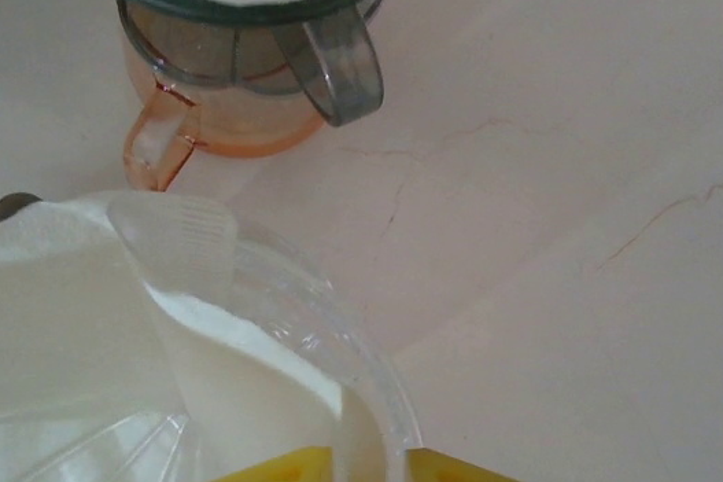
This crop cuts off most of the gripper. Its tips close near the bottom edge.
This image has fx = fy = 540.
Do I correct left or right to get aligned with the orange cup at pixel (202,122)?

Left

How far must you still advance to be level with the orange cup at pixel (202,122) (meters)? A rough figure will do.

0.18 m

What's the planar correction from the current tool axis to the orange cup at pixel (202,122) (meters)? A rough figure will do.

0.08 m left and 0.03 m up

